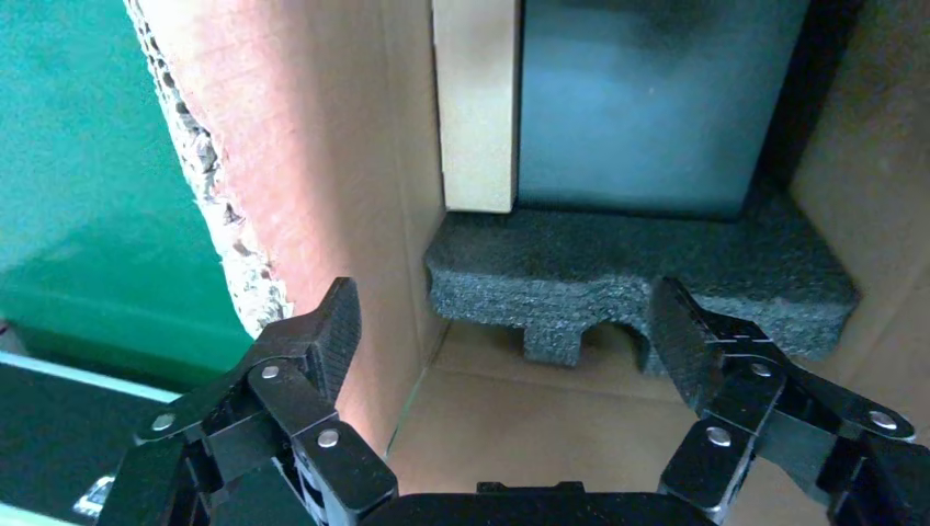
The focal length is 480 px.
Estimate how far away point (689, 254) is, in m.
0.313
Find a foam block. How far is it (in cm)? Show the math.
Position in the image: (636, 279)
Edge pixels: (429, 279), (845, 270)
Span in pixels = √((845 - 429)² + (279 - 270)²) = 416 px
Physical span ≈ 25.6 cm
Distance from the camera = focal length × physical span / span in pixels = 480 × 25.6 / 416 = 29.5 cm
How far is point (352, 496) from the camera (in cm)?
7.5
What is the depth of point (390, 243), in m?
0.263
